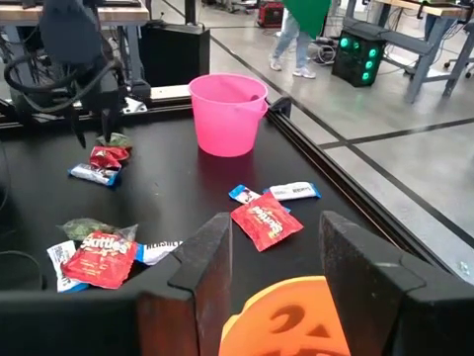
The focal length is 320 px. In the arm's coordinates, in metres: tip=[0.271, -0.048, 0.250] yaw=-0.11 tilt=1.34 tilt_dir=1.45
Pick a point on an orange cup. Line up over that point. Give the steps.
Orange cup: at (285, 321)
Where the gripper would land: below the picture
Offset right in the picture ≈ 0.032 m
Offset up in the picture ≈ 0.068 m
Picture right, in the arm's axes = (cos(yaw), sin(yaw)) = (cos(-0.11), sin(-0.11)) = (0.994, -0.110)
Picture up, in the arm's axes = (-sin(yaw), cos(yaw)) = (0.110, 0.994)
Move = offset right × picture right + offset up × picture up = 0.032 × (0.994, -0.110) + 0.068 × (0.110, 0.994) = (0.039, 0.064) m
Target = tip + move = (0.271, -0.048) + (0.039, 0.064) = (0.310, 0.016) m
Length of the move = √(0.039² + 0.064²) = 0.075 m
Lined up before moving (within 0.02 m)? 0.075 ≥ 0.02, so no
